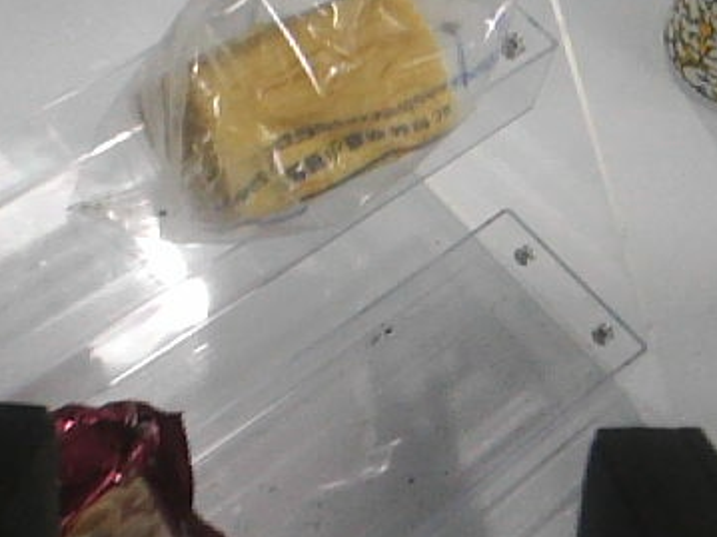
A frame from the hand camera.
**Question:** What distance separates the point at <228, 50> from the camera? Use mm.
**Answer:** 245

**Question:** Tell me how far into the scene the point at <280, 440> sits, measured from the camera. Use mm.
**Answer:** 378

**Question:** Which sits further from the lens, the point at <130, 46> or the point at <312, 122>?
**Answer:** point at <130, 46>

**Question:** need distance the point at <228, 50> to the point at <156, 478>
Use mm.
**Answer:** 109

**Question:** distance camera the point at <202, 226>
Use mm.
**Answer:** 269

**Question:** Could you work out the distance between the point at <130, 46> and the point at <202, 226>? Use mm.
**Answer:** 234

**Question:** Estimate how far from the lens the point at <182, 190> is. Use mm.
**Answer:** 264

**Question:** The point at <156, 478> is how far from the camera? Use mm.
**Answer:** 248

